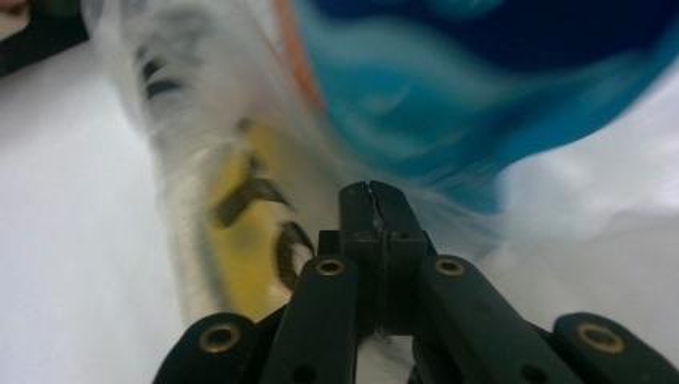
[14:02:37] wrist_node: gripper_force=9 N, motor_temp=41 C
Q1. From the camera's point of view, is the blue pouch at pixel column 497, row 88 more than 4.1 centimeters away? Return JSON.
A1. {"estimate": true}

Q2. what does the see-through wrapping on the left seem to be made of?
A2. thin clear plastic

Q3. Roughly how far is the surface at column 530, row 173 from the blue pouch at pixel column 497, row 88 in the actual scene in cm? Return JSON.
A3. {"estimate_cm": 8.2}

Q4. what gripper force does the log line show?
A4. the log shows a gripper force of 9 N.

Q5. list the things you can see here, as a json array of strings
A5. ["black gripper", "shiny bag", "clear plastic packaging", "white surface"]

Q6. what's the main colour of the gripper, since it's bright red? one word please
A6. black

